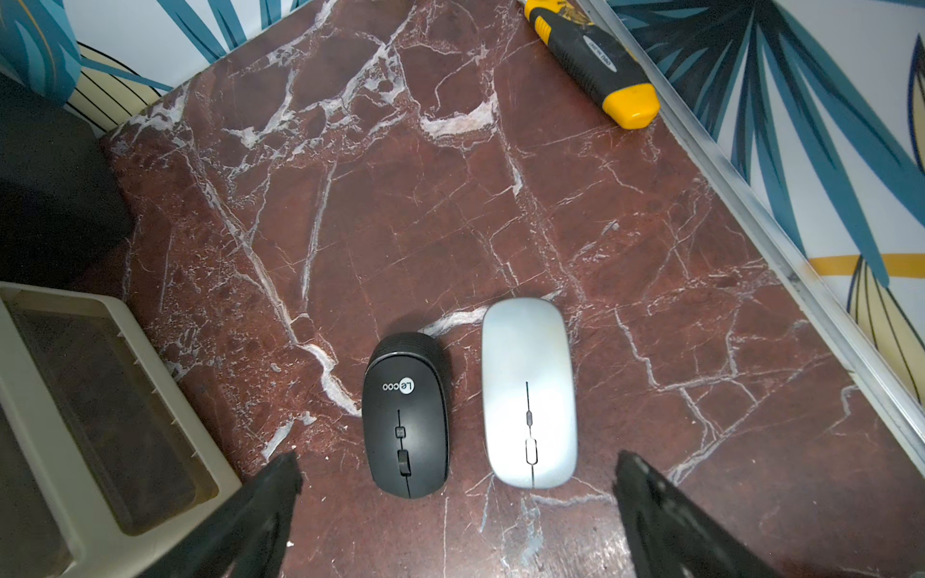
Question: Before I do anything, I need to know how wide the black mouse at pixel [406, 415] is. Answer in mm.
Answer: 57 mm, roughly.

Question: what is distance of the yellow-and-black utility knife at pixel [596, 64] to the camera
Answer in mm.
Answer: 236 mm.

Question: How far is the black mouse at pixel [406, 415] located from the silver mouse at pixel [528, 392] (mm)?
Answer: 78 mm

